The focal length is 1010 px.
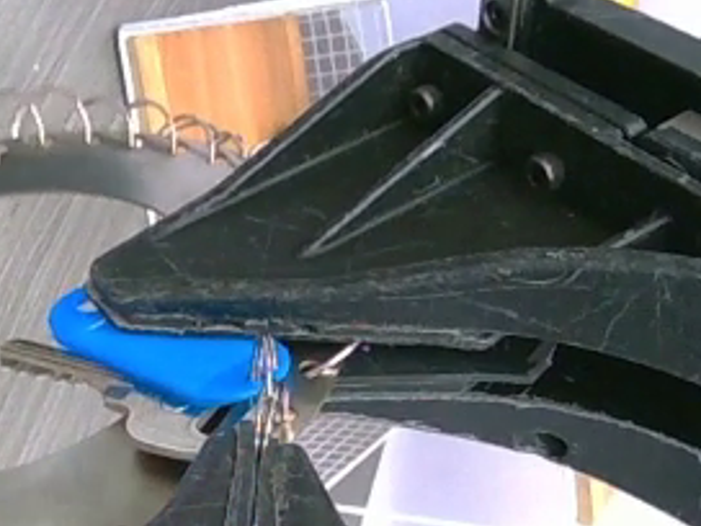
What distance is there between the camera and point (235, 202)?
0.611 feet

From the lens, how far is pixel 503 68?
0.189 metres

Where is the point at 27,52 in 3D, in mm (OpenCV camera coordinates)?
(-170, -110, 526)

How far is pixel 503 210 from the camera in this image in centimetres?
17.9

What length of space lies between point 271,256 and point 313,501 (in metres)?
0.070

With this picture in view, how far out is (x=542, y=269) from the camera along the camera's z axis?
161 mm

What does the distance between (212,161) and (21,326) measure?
32.6 centimetres

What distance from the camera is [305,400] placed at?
17.2cm

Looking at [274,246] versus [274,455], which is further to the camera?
[274,246]

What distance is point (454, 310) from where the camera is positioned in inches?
6.59

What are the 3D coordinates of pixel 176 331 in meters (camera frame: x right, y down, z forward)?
(-0.030, 0.012, 0.172)

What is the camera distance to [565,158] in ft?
0.587

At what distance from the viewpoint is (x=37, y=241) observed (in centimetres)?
53.3

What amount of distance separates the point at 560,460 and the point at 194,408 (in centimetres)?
7.0

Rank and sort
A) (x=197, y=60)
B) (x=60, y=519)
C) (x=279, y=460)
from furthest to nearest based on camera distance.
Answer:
1. (x=197, y=60)
2. (x=60, y=519)
3. (x=279, y=460)

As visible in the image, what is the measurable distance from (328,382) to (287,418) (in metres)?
0.013

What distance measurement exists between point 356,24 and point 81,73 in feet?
1.008

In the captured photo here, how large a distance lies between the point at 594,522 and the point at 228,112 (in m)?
0.340

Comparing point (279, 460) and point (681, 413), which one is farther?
point (681, 413)

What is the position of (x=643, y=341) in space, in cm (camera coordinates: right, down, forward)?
(4.6, 1.3, 16.2)

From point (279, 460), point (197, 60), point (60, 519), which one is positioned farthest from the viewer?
point (197, 60)

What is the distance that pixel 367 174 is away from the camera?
0.190 metres

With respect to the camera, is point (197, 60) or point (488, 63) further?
point (197, 60)
